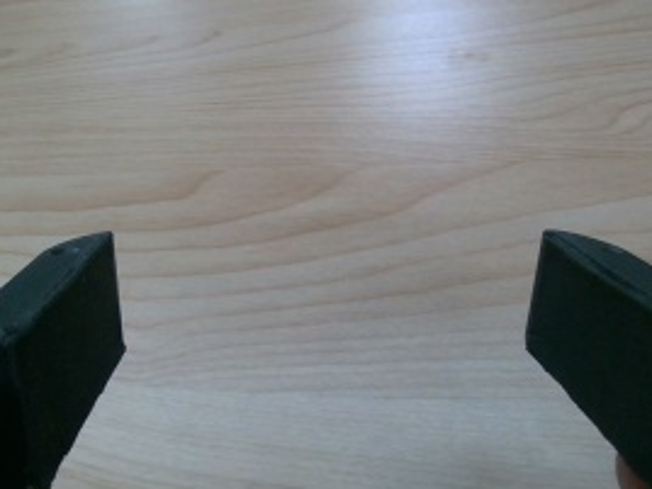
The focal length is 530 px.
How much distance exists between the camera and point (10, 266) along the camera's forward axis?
18.5 cm

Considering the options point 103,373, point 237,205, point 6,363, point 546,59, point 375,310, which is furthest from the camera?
point 546,59

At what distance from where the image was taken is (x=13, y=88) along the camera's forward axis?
9.81 inches

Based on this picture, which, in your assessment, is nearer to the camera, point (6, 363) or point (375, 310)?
point (6, 363)

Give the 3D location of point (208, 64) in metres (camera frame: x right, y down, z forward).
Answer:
(-0.056, -0.085, 0.243)

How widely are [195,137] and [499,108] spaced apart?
121mm

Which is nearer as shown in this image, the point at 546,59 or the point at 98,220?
the point at 98,220

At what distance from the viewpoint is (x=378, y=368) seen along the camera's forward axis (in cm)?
15.3

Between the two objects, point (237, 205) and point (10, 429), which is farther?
point (237, 205)

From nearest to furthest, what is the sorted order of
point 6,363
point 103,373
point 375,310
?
point 6,363 → point 103,373 → point 375,310

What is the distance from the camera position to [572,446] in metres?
0.137

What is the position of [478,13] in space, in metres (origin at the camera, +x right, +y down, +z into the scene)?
(0.069, -0.106, 0.244)

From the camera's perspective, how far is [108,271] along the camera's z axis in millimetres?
88

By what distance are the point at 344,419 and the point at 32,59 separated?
0.803 feet

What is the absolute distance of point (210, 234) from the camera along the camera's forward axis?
185 mm

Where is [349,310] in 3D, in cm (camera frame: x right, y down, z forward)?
(0.7, 2.0, 16.3)

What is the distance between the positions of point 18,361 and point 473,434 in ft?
0.374

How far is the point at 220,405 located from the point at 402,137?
0.385 ft

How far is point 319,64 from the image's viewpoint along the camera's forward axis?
23.4cm

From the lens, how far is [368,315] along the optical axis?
0.162 m

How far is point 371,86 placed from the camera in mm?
222
